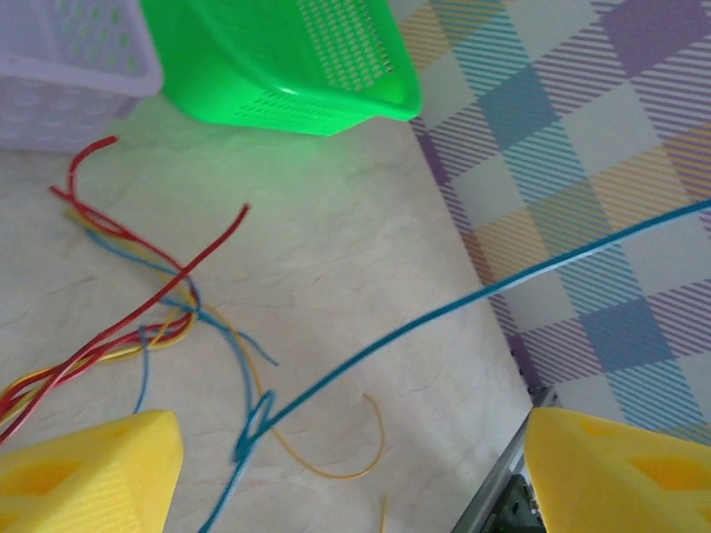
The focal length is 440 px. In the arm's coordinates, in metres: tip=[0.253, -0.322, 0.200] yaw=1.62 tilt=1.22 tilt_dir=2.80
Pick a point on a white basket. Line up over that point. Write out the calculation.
White basket: at (52, 47)
Going straight down, the gripper lands at: (66, 500)
Gap right in the picture ≈ -0.092 m
Gap up in the picture ≈ 0.240 m
Picture right, in the arm's axes = (cos(yaw), sin(yaw)) = (cos(1.62), sin(1.62)) = (-0.049, 0.999)
Picture up, in the arm's axes = (-sin(yaw), cos(yaw)) = (-0.999, -0.049)
Move = gap right · picture right + gap up · picture up = -0.092 · (-0.049, 0.999) + 0.240 · (-0.999, -0.049) = (-0.235, -0.104) m
Target = tip + move = (0.253, -0.322) + (-0.235, -0.104) = (0.018, -0.426) m
Length of the move = √((-0.235)² + (-0.104)²) = 0.257 m
Lined up to begin with (within 0.02 m)? 0.257 ≥ 0.02, so no
